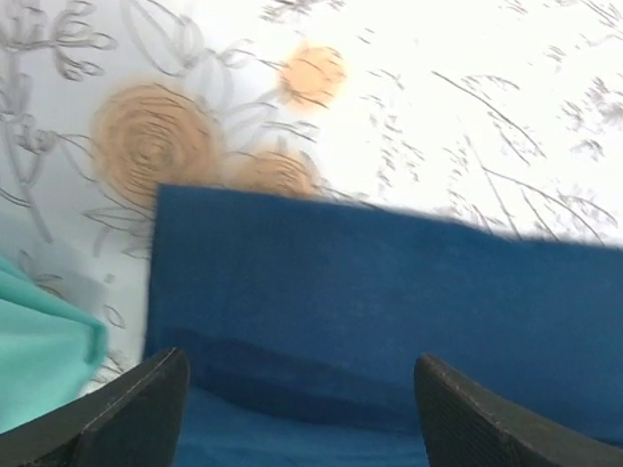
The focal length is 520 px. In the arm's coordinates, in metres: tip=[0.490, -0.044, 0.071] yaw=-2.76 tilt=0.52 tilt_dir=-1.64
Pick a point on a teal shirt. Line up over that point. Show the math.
Teal shirt: pixel (8, 346)
Where the gripper would land: (265, 294)
Offset right in the picture ~ -0.083 m
Offset up in the picture ~ 0.000 m
Picture right, in the arm's axes = (cos(yaw), sin(yaw)) = (cos(-2.76), sin(-2.76)) = (-0.928, -0.372)
Picture up, in the arm's axes = (-sin(yaw), cos(yaw)) = (0.372, -0.928)
Move = offset right * picture right + offset up * picture up = -0.083 * (-0.928, -0.372) + 0.000 * (0.372, -0.928) = (0.077, 0.031) m
Target = tip + move = (0.490, -0.044) + (0.077, 0.031) = (0.567, -0.013) m
Distance to move = sqrt(0.077**2 + 0.031**2) = 0.083 m
Already lined up (within 0.02 m)? 0.083 >= 0.02, so no
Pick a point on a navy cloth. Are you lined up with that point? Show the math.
Navy cloth: pixel (304, 308)
Where the gripper would land: (265, 294)
Offset right in the picture ~ 0.015 m
Offset up in the picture ~ -0.006 m
Picture right, in the arm's axes = (cos(yaw), sin(yaw)) = (cos(-2.76), sin(-2.76)) = (-0.928, -0.372)
Picture up, in the arm's axes = (-sin(yaw), cos(yaw)) = (0.372, -0.928)
Move = offset right * picture right + offset up * picture up = 0.015 * (-0.928, -0.372) + (-0.006) * (0.372, -0.928) = (-0.016, 0.000) m
Target = tip + move = (0.490, -0.044) + (-0.016, 0.000) = (0.474, -0.044) m
Distance to move = sqrt((-0.016)**2 + 0.000**2) = 0.016 m
Lined up (within 0.02 m)? 0.016 < 0.02, so yes
